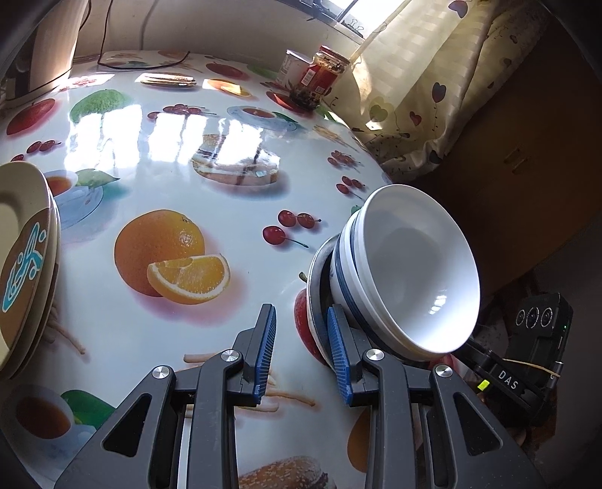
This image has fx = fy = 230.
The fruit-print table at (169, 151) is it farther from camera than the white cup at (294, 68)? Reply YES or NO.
NO.
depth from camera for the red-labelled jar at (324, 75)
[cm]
32.9 centimetres.
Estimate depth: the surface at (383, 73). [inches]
17.1 inches.
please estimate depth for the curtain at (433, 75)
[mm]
428 millimetres.
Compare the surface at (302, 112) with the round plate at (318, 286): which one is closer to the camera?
The round plate at (318, 286).
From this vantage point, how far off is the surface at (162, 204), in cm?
14.6 centimetres.
